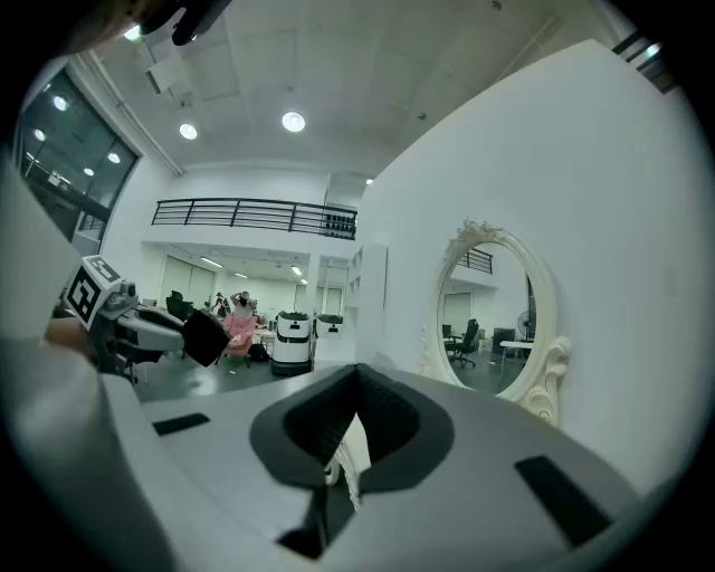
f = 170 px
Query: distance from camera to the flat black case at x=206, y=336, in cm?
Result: Somewhere near 18.3 cm.
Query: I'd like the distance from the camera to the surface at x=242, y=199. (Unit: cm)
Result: Roughly 357.7 cm from the viewpoint.
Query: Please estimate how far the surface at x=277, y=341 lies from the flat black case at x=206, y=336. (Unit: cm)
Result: approx 287.3 cm
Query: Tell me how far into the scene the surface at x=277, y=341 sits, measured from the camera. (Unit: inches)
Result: It's roughly 104.2 in from the lens.
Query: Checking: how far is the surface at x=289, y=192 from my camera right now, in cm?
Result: Roughly 406.6 cm from the viewpoint.
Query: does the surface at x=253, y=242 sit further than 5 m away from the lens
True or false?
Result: false
